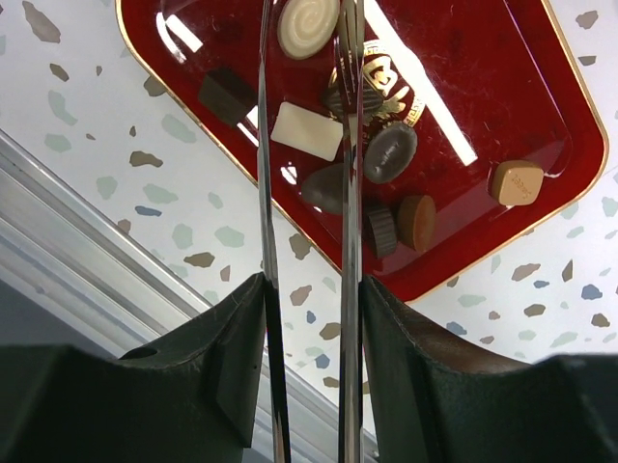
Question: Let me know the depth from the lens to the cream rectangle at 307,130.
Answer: 7.9 inches

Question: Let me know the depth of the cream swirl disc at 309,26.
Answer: 7.2 inches

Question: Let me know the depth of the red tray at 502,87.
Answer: 8.3 inches

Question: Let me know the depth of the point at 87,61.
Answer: 7.9 inches

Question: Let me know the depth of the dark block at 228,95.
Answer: 7.2 inches

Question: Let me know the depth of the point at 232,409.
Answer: 3.3 inches

